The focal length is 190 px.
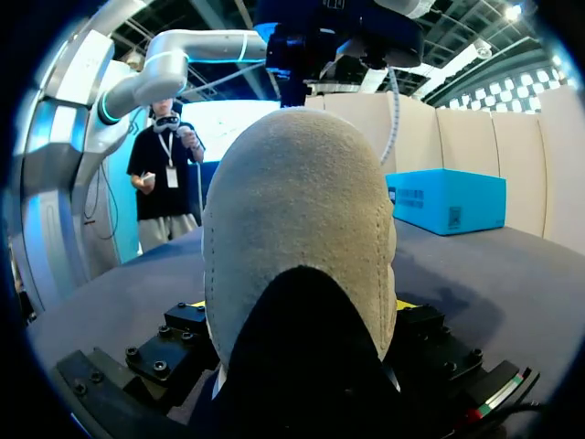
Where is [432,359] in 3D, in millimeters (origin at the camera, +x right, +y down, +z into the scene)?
(43, 45, 42)

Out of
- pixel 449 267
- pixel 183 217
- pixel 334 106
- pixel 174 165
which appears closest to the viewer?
pixel 449 267

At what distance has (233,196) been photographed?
0.07 metres

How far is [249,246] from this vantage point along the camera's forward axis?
0.203ft

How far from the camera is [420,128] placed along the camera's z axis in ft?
5.34

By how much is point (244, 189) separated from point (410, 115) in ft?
7.24

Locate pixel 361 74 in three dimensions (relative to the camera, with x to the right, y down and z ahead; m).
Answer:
(1.453, -3.891, 3.697)

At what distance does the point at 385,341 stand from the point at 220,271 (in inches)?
2.71

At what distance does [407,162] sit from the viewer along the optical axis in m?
1.66

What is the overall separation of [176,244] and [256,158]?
42.9 centimetres

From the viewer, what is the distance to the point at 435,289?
158 mm

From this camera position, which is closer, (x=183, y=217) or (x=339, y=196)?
(x=339, y=196)

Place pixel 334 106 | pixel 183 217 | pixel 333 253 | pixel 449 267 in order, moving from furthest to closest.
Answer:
pixel 334 106, pixel 183 217, pixel 449 267, pixel 333 253

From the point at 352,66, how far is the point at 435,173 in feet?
16.78

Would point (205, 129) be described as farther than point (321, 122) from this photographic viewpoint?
Yes

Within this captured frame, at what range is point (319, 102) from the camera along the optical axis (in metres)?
1.74

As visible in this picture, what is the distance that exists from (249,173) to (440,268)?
248 millimetres

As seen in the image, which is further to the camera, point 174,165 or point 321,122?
point 174,165

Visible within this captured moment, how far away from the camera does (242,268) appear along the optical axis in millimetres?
61

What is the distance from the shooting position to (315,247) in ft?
0.20

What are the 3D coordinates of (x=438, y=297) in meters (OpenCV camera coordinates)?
(0.128, 0.070, 0.143)

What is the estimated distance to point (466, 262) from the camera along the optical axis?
19.9 centimetres
